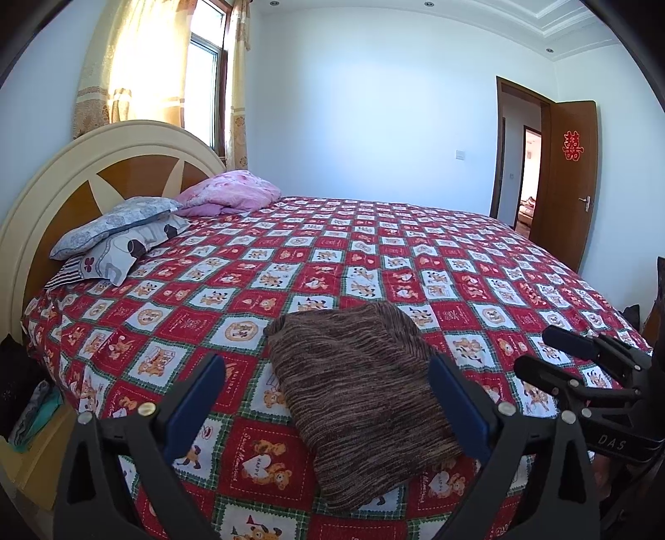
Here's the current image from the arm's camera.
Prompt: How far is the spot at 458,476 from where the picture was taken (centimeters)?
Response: Maybe 18.4 centimeters.

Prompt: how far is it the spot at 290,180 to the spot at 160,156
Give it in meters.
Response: It comes to 1.494 meters.

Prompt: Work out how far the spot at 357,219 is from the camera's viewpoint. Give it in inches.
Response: Roughly 40.9 inches.

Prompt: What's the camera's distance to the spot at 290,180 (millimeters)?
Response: It's roughly 2341 millimeters from the lens.

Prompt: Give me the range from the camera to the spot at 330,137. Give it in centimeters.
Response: Close to 212.5 centimeters.

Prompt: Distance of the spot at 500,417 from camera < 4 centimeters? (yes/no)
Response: No

